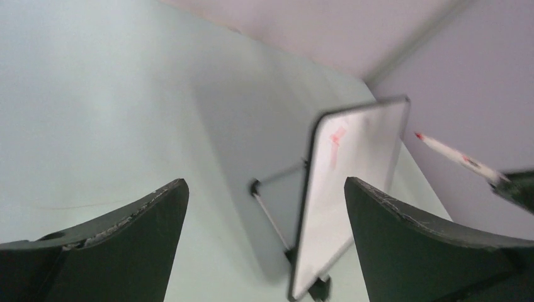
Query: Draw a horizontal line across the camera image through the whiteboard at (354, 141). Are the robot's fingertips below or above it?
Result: Below
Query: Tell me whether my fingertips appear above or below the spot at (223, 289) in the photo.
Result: Above
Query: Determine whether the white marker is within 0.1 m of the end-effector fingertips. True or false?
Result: False
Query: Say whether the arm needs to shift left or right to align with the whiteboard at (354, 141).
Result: Right
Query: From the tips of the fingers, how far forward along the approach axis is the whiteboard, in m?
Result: Around 0.115 m
